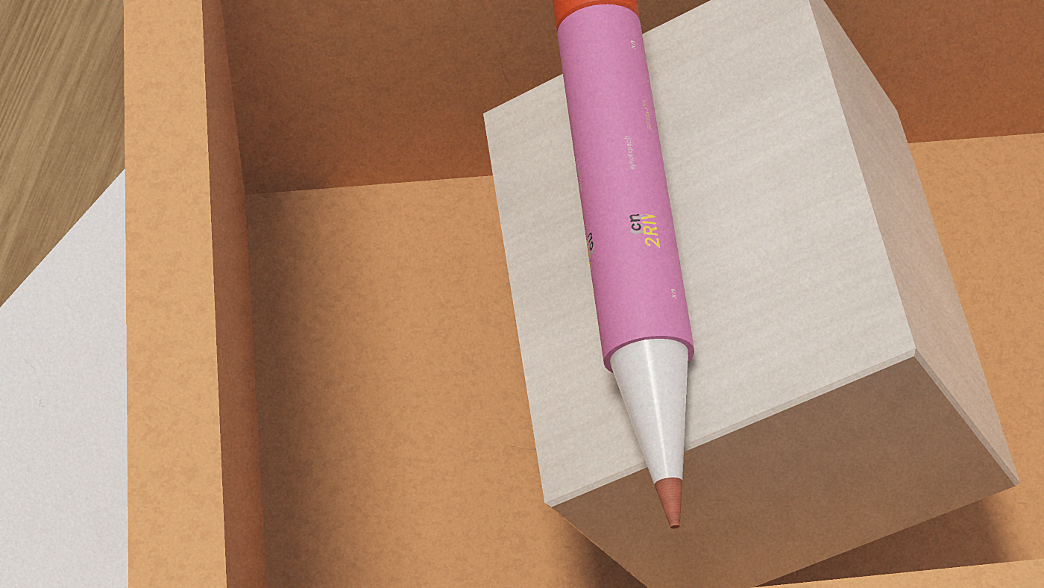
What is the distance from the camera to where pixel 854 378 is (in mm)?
328

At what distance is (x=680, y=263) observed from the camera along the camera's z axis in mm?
358

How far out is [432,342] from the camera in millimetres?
424

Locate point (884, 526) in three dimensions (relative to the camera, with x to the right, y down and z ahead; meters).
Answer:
(0.067, 0.043, 0.368)

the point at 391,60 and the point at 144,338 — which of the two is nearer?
the point at 144,338

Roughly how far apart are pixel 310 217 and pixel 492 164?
0.065m

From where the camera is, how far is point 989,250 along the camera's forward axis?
1.459 ft

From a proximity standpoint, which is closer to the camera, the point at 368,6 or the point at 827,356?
the point at 827,356

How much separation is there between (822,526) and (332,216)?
0.140 metres

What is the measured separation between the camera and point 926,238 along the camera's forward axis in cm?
38.3

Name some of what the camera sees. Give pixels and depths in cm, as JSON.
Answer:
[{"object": "box", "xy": [778, 305], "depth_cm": 34.3}]

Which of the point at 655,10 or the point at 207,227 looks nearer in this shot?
the point at 207,227

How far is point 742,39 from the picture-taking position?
0.378 meters

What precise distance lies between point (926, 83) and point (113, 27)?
3.838ft

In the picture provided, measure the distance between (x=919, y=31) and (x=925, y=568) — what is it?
4.67 inches

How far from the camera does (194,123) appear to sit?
303mm

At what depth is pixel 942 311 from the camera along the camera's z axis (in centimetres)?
36.4

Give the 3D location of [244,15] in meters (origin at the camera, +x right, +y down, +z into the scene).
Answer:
(-0.056, -0.057, 0.405)
